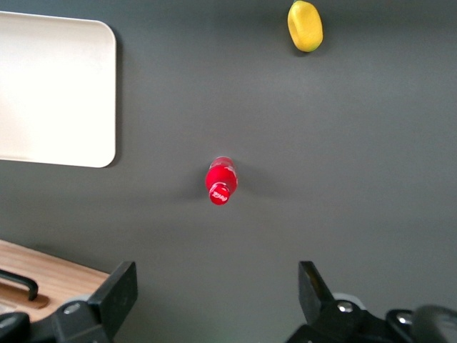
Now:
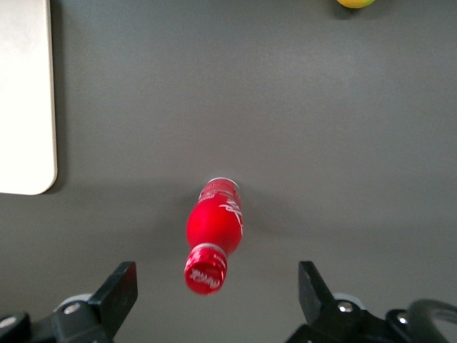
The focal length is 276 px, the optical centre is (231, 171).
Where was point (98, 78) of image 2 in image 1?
[145, 91]
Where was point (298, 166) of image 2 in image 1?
[273, 149]
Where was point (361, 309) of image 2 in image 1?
on the gripper
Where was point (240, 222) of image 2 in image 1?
[236, 176]
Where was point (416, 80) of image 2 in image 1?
[346, 94]
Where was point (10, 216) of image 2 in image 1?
[82, 182]
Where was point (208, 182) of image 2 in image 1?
[215, 159]
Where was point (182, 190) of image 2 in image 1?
[197, 164]
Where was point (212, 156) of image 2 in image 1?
[217, 142]
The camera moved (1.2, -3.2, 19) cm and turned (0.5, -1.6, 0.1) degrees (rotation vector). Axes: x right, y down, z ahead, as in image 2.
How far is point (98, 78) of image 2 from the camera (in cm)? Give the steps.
Same point in image 1: (145, 91)
Lens distortion: small
Without the rotation = (145, 91) rotated by (-0.5, 1.6, -0.1) degrees = (153, 94)
Disparity in x = 153 - 98 = 55 px
Pixels from centre = 153 - 231 = -78 px
Depth = (focal length · move right - pixels from centre · move ahead) / disparity = (276 · 1.2 - (-78) · 19) / 55 = (331.2 - (-1482)) / 55 = 1813.2 / 55 = 33.0 cm
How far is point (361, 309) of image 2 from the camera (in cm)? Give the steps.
Same point in image 1: it moves with the camera, so can't triangulate
Estimated depth ≈ 9.2 cm
